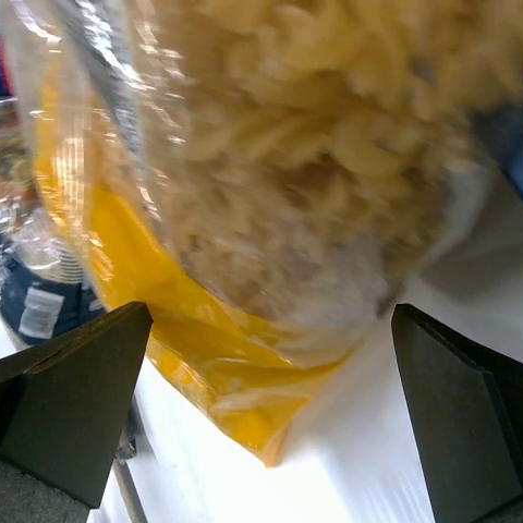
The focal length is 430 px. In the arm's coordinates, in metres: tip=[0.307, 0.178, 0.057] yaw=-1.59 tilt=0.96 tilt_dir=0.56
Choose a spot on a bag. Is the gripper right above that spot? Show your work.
Bag: at (287, 185)
Where the gripper would land: (268, 313)
Error right in the image ≈ 0.035 m
Error up in the image ≈ 0.042 m
Image right, in the arm's axes = (cos(yaw), sin(yaw)) = (cos(-1.59), sin(-1.59)) = (-0.019, -1.000)
Image up, in the arm's axes = (-sin(yaw), cos(yaw)) = (1.000, -0.019)
Move = error right · image right + error up · image up = 0.035 · (-0.019, -1.000) + 0.042 · (1.000, -0.019) = (0.041, -0.036) m
New position = tip + move = (0.307, 0.178) + (0.041, -0.036) = (0.348, 0.142) m
Distance to move = √(0.041² + (-0.036)²) = 0.055 m
Lined up (within 0.02 m)? 0.055 ≥ 0.02, so no
